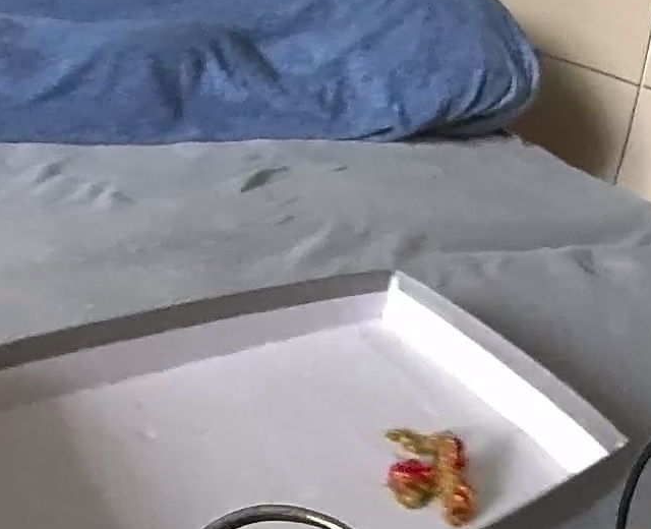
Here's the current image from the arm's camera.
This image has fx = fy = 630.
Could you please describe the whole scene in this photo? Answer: A shallow white tray or box lid rests on a grey cloth surface, with a small red and gold object inside it. Behind it lies a bulky piece of blue fabric, with a tiled wall at the upper right. Part of a curved, shiny object shows at the bottom edge, and a dark curved item is at the right edge.
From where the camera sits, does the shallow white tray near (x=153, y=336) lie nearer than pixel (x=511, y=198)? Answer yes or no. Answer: Yes.
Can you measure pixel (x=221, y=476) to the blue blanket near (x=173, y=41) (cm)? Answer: 81.4 centimetres.
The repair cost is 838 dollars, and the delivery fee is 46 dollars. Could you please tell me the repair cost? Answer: The repair cost is 838 dollars.
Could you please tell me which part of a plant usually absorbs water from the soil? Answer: The roots usually absorb water from the soil.
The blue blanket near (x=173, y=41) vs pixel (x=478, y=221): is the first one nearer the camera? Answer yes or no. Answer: No.
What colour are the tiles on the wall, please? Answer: The wall tiles are beige.
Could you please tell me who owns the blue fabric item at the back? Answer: I'm sorry, but I can't tell from the photo who owns it.
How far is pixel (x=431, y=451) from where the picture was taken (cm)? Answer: 28.9 centimetres.
